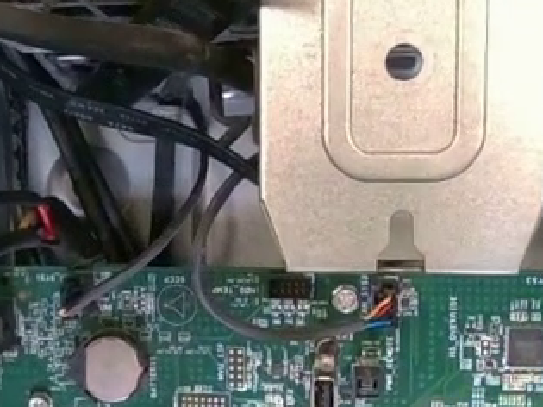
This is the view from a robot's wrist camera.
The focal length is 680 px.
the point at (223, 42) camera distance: 5 inches
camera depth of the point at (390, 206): 5 inches
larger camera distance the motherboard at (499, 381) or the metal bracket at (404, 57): The motherboard
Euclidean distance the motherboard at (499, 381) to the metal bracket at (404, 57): 5 inches
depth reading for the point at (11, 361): 8 inches
